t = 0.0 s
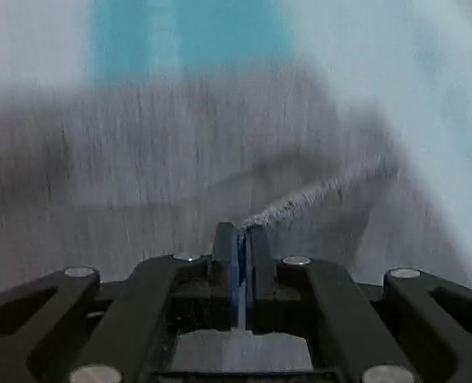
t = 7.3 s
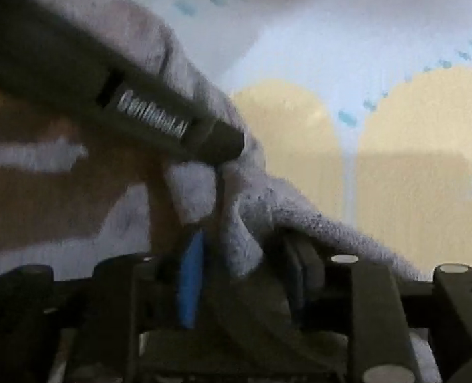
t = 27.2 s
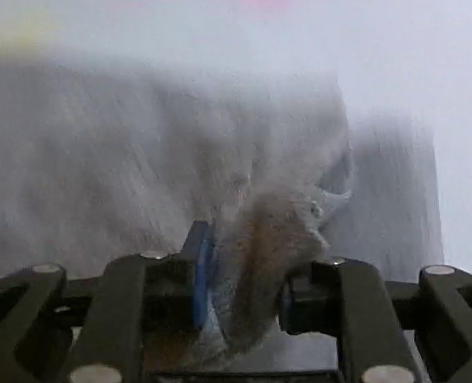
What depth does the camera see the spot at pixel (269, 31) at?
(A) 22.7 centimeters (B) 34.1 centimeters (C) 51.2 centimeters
(B)
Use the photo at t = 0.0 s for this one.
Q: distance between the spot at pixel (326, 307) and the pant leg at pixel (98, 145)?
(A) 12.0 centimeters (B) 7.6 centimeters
(A)
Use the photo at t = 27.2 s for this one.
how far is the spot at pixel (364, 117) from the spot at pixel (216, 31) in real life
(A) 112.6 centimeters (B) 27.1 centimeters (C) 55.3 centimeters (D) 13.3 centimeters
(D)
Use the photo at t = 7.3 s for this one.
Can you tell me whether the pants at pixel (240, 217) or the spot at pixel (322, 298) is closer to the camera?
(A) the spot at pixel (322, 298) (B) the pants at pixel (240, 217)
(A)
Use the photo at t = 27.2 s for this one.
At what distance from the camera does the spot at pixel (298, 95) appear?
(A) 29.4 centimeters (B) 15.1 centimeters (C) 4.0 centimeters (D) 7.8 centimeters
(A)
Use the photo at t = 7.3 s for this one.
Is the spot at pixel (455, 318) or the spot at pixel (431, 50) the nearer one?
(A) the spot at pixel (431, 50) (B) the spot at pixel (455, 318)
(B)
